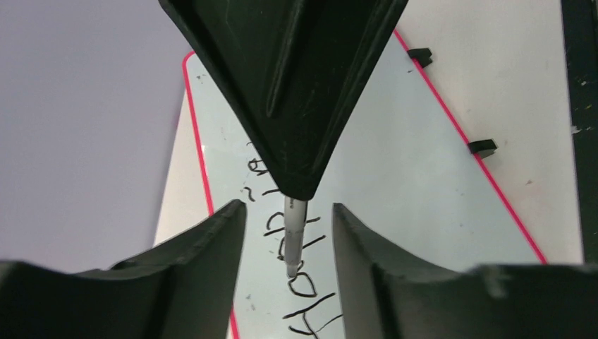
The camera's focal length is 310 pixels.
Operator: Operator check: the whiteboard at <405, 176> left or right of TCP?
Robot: right
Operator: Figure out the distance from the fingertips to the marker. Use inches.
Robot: 0.9
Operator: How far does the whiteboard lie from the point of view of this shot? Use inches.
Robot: 13.0
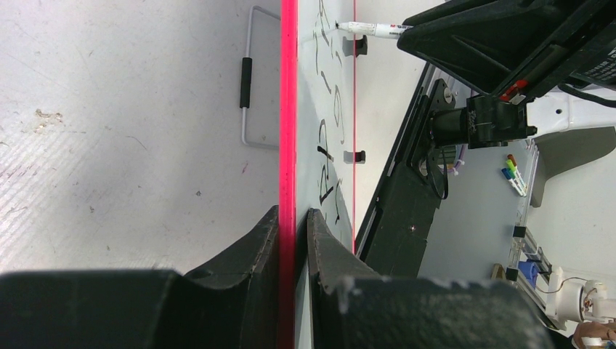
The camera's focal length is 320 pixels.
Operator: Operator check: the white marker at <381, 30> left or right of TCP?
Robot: right
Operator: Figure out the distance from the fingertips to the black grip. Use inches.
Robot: 9.5
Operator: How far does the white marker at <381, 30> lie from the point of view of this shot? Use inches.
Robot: 9.2
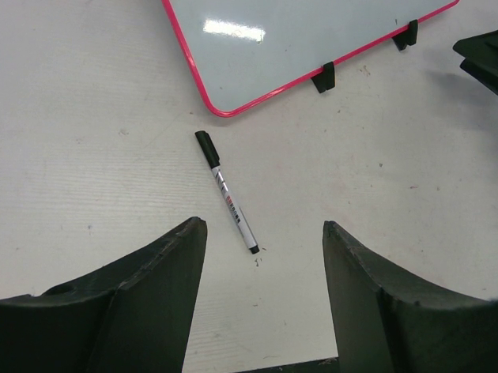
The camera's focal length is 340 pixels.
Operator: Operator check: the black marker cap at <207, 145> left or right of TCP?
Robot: left
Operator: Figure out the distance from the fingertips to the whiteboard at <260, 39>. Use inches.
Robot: 12.0
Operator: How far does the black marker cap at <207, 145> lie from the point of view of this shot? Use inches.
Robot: 14.2
